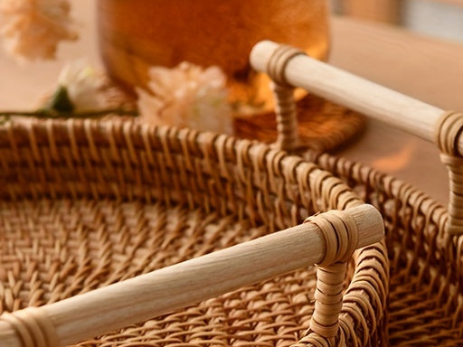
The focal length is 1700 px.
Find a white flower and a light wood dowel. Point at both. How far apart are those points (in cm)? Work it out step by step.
White flower: at (187, 98), depth ≈ 89.7 cm
Light wood dowel: at (379, 102), depth ≈ 78.1 cm
Offset across the image ≈ 10.1 cm
Depth offset = 89.7 - 78.1 = 11.6 cm
Distance = √(offset across the image² + depth offset²) = √(10.1² + 11.6²) = 15.4 cm
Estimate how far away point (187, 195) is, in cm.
86.3
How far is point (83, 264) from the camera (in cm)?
83.2
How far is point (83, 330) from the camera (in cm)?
60.7
